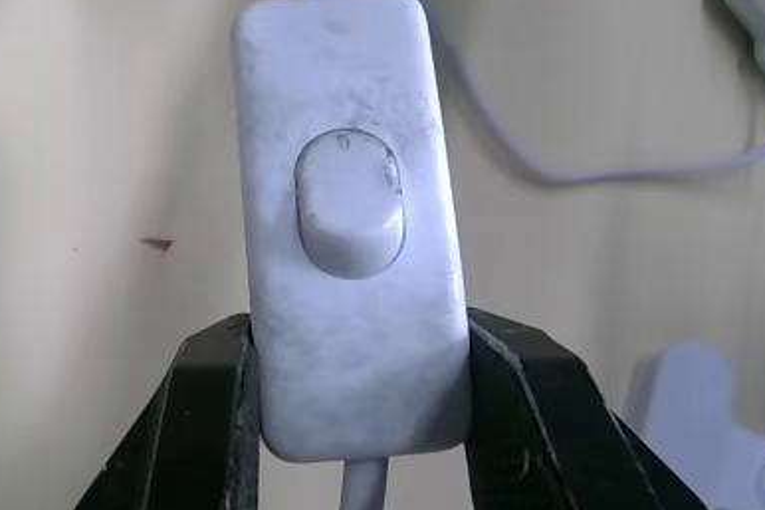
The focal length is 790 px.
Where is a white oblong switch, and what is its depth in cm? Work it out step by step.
Position in the image: (351, 219)
Edge pixels: (349, 129), (349, 278)
Size in pixels = 278 - 129 = 149 px
Actual size ≈ 1.6 cm
Depth = focal length · actual size / size in pixels = 790 · 1.6 / 149 = 8.5 cm
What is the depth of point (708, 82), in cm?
31.4
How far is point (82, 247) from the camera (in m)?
0.17
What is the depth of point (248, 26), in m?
0.09
